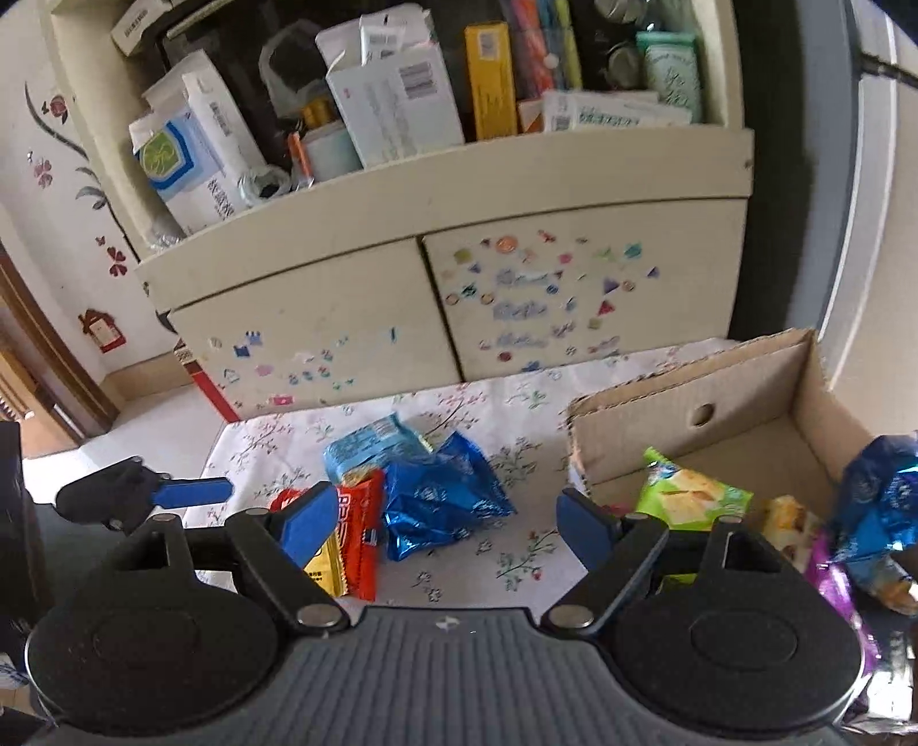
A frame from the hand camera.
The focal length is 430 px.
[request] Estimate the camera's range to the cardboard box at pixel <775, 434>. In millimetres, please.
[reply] 244
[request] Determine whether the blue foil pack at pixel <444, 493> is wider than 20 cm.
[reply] No.
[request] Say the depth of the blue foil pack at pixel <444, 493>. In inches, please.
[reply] 10.1
